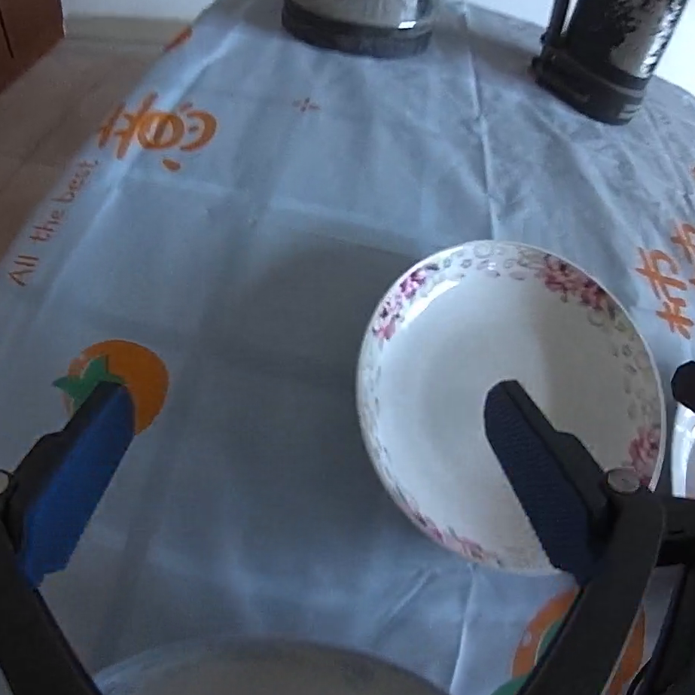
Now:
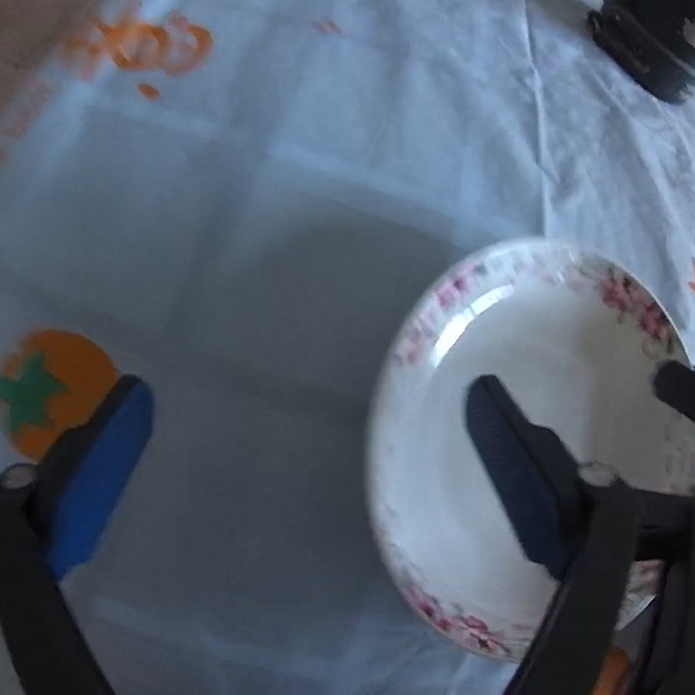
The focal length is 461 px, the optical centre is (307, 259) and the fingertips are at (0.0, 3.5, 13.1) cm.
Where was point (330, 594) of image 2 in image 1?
[344, 528]
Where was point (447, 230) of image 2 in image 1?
[410, 247]
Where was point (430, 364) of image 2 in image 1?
[402, 340]
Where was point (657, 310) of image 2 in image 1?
[596, 287]
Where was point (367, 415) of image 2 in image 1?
[357, 383]
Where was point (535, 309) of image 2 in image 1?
[487, 296]
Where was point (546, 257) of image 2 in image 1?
[489, 255]
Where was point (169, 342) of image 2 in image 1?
[201, 343]
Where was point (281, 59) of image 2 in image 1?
[271, 133]
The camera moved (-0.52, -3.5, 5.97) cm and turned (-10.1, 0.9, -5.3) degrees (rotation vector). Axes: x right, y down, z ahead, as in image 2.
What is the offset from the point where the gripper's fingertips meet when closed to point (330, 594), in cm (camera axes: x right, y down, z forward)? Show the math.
Match in image 1: (344, 528)
Lens distortion: too large to triangulate
Depth ≈ 13.5 cm
Right of the camera ≈ 0.8 cm
Down from the camera ≈ 12.2 cm
From the fingertips = (right, down, depth) - fingertips = (0.8, 12.2, 13.5) - (0.0, 3.5, 13.1) = (0.8, 8.7, 0.4) cm
Would closing now pinch that exact spot? no
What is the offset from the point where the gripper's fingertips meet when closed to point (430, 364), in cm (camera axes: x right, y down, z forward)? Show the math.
Match in image 1: (402, 340)
Lens distortion: small
Without the rotation = (402, 340) rotated by (10.1, -0.9, 5.3) degrees = (389, 266)
Parallax in y = 266 - 364 = -98 px
Pixels from centre = 266 - 259 = 7 px
Depth = (focal length * move down - pixels from centre * move ahead) / parallax = (461 * (-3.5) - 7 * 5.97) / (-98) = (-1613.5 - 41.79) / (-98) = -1655.29 / (-98) = 16.9 cm
Right of the camera ≈ 4.7 cm
Down from the camera ≈ 4.0 cm
From the fingertips = (right, down, depth) - fingertips = (4.7, 4.0, 16.9) - (0.0, 3.5, 13.1) = (4.7, 0.5, 3.8) cm
Would closing now pinch that exact spot? no
